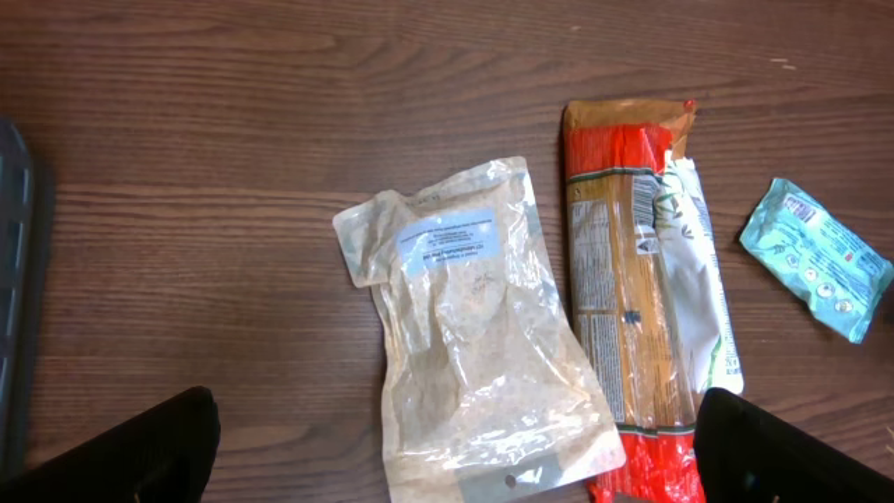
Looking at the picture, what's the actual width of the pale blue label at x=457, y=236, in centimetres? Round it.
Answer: approximately 3 cm
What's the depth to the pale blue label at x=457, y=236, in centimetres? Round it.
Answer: approximately 31 cm
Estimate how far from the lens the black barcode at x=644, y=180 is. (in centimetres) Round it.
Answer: approximately 31 cm
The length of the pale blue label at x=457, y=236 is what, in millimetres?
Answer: approximately 73 mm
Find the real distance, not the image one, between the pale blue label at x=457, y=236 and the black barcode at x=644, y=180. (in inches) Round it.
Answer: approximately 5 in
